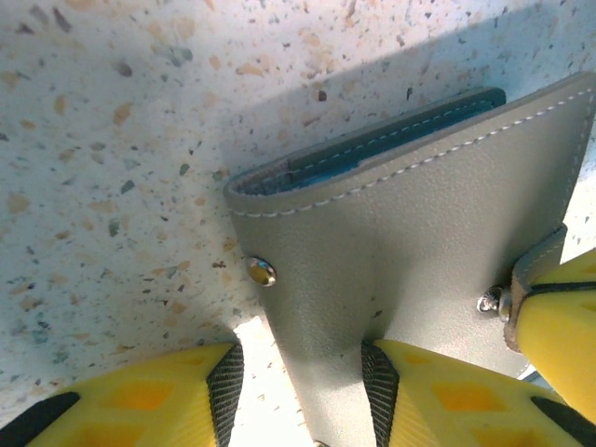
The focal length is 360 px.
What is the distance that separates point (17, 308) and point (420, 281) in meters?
0.079

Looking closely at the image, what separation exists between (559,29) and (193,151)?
0.318ft

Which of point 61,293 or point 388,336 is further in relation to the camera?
point 388,336

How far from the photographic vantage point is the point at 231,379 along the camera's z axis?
0.084 meters

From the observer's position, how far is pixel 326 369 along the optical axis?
0.088 meters

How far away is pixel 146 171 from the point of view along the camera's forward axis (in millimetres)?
63

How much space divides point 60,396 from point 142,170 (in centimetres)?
4.1

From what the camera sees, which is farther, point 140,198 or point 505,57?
point 505,57

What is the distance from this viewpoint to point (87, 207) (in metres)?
0.061

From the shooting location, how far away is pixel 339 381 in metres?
0.093

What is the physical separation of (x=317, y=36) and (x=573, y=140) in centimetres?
6.0

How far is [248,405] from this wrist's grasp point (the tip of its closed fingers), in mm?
25

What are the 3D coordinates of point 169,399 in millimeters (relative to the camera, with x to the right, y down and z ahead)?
(-22, 30, 61)

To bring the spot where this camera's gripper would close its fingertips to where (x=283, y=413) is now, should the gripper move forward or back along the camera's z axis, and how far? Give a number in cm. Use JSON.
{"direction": "forward", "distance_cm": 1.8}

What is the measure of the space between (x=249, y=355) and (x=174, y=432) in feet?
0.136

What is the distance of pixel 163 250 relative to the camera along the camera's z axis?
0.071 metres

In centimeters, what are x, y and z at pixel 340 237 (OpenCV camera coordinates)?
(0.8, 0.3, 6.7)

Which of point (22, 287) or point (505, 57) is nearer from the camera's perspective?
point (22, 287)

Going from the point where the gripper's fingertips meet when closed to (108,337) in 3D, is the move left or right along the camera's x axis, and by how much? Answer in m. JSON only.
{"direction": "left", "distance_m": 0.040}

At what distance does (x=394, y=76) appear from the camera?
0.077 meters

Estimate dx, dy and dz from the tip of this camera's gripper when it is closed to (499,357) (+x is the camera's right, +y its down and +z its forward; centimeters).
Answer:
(6.2, 0.8, 1.9)

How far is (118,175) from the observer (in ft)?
0.201

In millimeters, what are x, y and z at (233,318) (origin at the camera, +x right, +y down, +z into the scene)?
(-15, 22, 86)

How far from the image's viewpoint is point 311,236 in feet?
0.214
